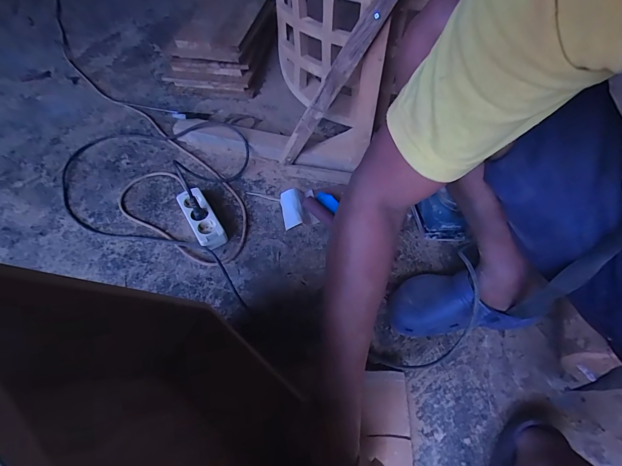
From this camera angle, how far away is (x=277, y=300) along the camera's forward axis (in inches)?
24.88

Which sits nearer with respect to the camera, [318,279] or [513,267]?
[513,267]

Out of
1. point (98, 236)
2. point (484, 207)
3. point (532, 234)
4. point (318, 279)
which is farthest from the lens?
point (98, 236)

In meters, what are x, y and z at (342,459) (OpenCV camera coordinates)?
(0.038, 0.267, 0.386)

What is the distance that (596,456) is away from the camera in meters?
0.494

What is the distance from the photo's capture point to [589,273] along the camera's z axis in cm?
36.6

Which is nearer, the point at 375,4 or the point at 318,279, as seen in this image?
the point at 375,4

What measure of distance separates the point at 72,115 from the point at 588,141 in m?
1.171

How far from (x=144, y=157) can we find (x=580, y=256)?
908 millimetres

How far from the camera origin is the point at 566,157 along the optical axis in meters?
0.349

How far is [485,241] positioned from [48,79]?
1361 mm

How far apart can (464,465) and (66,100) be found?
4.266 feet

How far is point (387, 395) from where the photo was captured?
0.524 metres

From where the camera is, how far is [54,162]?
84.7 centimetres

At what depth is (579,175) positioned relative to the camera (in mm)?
348

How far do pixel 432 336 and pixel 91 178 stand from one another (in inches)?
33.62

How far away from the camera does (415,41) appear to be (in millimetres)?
358

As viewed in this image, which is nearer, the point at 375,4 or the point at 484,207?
the point at 484,207

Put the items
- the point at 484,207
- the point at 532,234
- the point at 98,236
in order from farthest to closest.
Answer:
the point at 98,236 → the point at 484,207 → the point at 532,234

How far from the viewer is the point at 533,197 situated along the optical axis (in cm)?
37.0

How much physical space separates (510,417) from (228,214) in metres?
0.646

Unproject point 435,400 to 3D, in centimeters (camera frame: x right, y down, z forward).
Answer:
(20.5, 27.4, 53.8)

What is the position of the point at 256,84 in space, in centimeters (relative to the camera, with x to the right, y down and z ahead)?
(-16.4, -45.0, 99.3)
